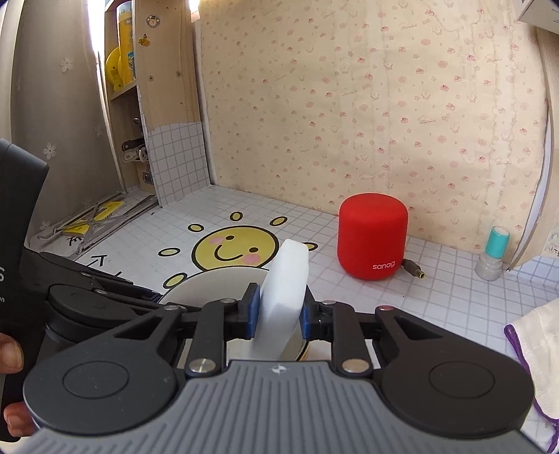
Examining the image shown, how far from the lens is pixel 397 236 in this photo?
25.2 centimetres

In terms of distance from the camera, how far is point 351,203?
281 millimetres

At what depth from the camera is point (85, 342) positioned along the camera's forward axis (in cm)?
5.4

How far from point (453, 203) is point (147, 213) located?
53.4 centimetres

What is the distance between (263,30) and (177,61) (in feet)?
0.661

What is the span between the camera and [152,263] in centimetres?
33.4

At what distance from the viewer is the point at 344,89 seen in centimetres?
31.6

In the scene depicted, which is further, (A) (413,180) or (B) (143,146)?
(B) (143,146)

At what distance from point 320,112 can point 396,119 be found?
11.4 cm

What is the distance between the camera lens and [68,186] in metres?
0.477

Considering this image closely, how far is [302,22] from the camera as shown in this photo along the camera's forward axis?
0.974ft

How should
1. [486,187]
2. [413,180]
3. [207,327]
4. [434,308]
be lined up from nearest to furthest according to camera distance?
[207,327], [434,308], [486,187], [413,180]

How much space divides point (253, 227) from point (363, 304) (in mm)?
214

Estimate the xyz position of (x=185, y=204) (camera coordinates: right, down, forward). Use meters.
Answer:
(-0.193, -0.048, 0.508)

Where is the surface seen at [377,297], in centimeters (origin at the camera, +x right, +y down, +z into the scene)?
(10.4, 7.4, 26.0)

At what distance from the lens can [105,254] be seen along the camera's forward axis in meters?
0.359

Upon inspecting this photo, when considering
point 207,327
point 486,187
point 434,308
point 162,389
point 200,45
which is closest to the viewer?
point 162,389

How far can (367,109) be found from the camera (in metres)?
0.313

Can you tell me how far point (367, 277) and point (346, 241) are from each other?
0.047 meters

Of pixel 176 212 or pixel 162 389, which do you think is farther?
pixel 176 212

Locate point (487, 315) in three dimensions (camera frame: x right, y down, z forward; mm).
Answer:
(224, 95, 204)

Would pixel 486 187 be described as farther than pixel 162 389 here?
Yes

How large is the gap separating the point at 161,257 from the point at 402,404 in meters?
0.363
